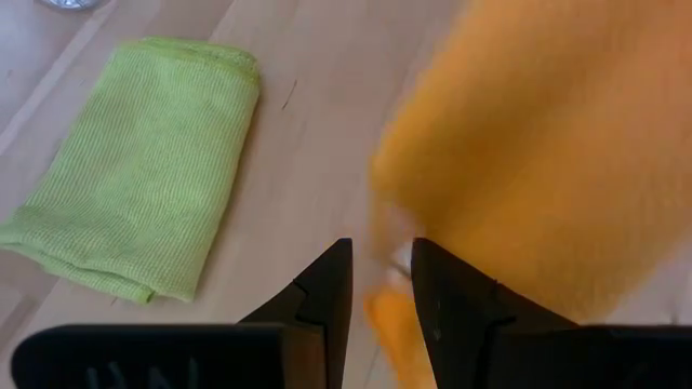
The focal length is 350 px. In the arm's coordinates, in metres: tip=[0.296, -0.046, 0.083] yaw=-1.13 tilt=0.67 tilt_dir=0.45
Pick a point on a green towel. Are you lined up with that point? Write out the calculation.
Green towel: pixel (116, 220)
Where the gripper would land if it went straight down: (368, 284)
Error right in the picture ≈ -0.141 m
Error up in the picture ≈ 0.032 m
Picture right, in the arm's axes = (cos(yaw), sin(yaw)) = (cos(-1.13), sin(-1.13)) = (0.427, -0.904)
Picture up, in the arm's axes = (-sin(yaw), cos(yaw)) = (0.904, 0.427)
Move = error right × picture right + error up × picture up = -0.141 × (0.427, -0.904) + 0.032 × (0.904, 0.427) = (-0.031, 0.141) m
Target = tip + move = (0.296, -0.046) + (-0.031, 0.141) = (0.265, 0.095) m
Length of the move = √((-0.031)² + 0.141²) = 0.144 m
Lined up (within 0.02 m)? 0.144 ≥ 0.02, so no
